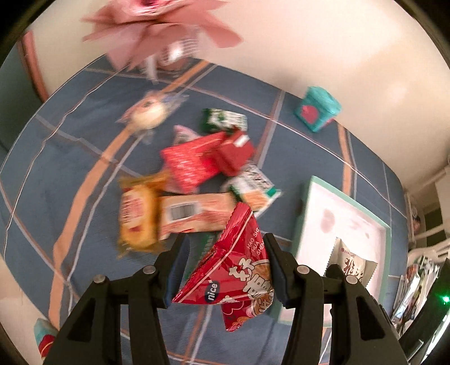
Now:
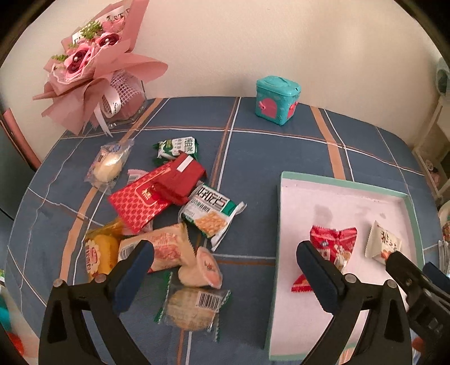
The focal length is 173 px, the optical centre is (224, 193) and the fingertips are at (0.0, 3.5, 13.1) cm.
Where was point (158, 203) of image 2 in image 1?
[210, 168]
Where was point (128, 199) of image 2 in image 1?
[184, 157]
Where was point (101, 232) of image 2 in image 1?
[145, 184]
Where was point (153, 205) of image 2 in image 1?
[205, 170]
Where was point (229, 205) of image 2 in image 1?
[272, 189]
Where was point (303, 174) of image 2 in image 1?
[325, 182]
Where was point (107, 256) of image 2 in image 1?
[150, 211]
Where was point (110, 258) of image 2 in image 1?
[152, 214]
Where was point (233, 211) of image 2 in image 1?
[275, 195]
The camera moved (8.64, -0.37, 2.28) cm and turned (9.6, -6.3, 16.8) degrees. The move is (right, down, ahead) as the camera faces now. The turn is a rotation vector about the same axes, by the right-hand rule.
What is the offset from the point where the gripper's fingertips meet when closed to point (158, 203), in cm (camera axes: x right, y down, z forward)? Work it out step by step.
Same point in image 1: (210, 168)
Lens distortion: small
Without the rotation = (210, 168) rotated by (-9.6, 6.3, -16.8) degrees = (227, 199)
Shift in x = 227 - 158 = 69 px
Pixels from centre = 227 - 224 = 3 px
Depth = (focal length * move right - pixels from centre * move ahead) / shift = (173 * 8.64 - 3 * 2.28) / 69 = (1494.72 - 6.84) / 69 = 1487.88 / 69 = 21.6 cm
Right of the camera ~ -8.6 cm
Down from the camera ~ 1.3 cm
Offset = (right, down, depth) - fingertips = (-8.6, 1.3, 21.6) - (0.0, 3.5, 13.1) = (-8.6, -2.2, 8.5) cm
If I closed now, would that point be between the fingertips? no
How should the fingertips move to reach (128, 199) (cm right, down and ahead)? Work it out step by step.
Same point in image 1: (184, 157)
Lens distortion: too large to triangulate
Depth by eye ~ 19.0 cm
Right of the camera ~ -11.7 cm
Down from the camera ~ 0.8 cm
Offset = (right, down, depth) - fingertips = (-11.7, 0.8, 19.0) - (0.0, 3.5, 13.1) = (-11.7, -2.7, 5.9) cm
If I closed now, would that point be between the fingertips? no
